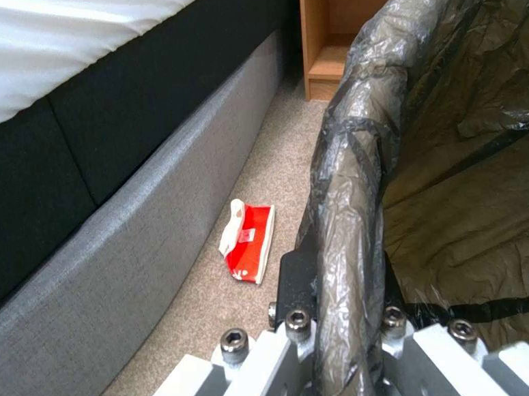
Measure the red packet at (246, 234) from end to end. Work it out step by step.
Real size ≈ 14.0 cm
Edge pixels: (237, 279), (253, 206)
Size in the image = √((253 - 237)² + (279 - 206)²) = 75 px
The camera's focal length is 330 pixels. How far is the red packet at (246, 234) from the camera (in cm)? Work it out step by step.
Distance = focal length × real size / size in the image = 330 × 14.0 / 75 = 61.6 cm
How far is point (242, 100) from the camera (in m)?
0.787
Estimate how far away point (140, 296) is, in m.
0.524
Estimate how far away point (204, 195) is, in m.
0.658
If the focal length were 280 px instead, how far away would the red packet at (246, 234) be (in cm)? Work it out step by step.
Distance = focal length × real size / size in the image = 280 × 14.0 / 75 = 52.3 cm
